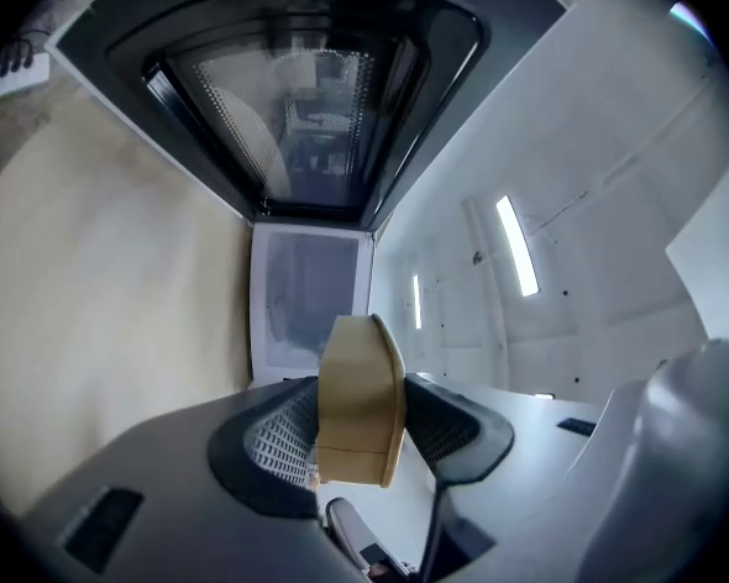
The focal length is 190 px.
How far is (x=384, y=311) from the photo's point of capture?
4.998 metres

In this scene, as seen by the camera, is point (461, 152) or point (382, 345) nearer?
point (382, 345)

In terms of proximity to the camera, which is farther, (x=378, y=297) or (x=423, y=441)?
(x=378, y=297)

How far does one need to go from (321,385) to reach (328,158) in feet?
0.631

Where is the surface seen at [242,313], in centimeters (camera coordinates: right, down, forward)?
(-24.3, 4.5, 33.2)

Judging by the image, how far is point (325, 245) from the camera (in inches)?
13.27

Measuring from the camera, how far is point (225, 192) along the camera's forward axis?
0.593 feet

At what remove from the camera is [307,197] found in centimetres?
23.6

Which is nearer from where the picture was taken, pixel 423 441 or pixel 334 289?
pixel 423 441

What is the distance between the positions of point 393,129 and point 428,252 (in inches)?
188.77

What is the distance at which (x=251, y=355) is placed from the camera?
14.25 inches

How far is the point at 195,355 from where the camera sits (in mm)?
189

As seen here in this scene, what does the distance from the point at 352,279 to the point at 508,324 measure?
9.698ft

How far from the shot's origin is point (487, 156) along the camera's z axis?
7.063 ft

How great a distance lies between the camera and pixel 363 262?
34.8 cm

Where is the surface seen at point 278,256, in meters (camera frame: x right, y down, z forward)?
(-0.167, -0.068, 0.338)

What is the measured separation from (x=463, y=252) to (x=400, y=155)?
3.762 meters

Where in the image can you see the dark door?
(297, 109)
